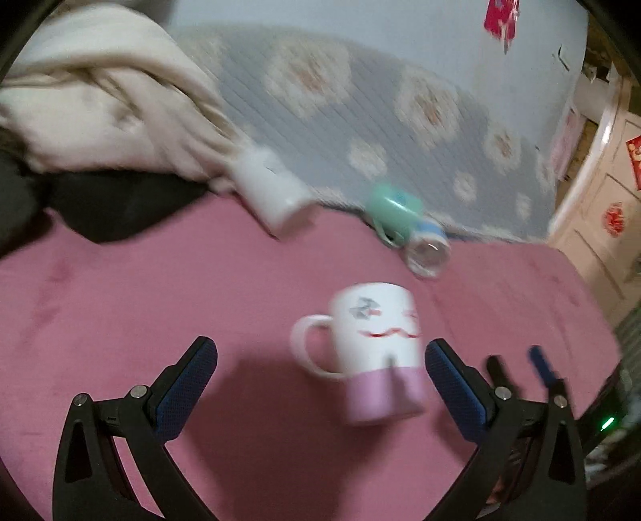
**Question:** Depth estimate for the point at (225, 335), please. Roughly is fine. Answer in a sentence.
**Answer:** From where the picture was taken, the point at (225, 335) is about 199 mm away.

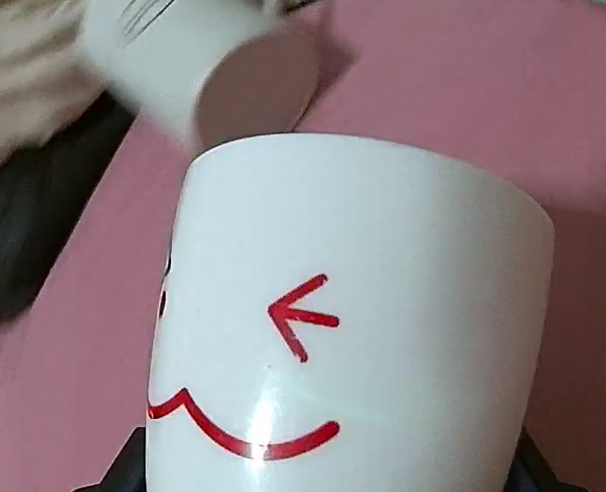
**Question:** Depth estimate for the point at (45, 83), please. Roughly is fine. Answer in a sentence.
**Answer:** From where the picture was taken, the point at (45, 83) is about 315 mm away.

